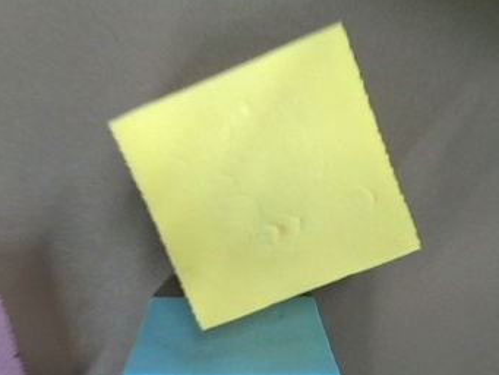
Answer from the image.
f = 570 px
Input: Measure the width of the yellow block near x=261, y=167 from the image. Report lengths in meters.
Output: ~0.059 m
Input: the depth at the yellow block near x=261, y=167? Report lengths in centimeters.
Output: ~13.8 cm
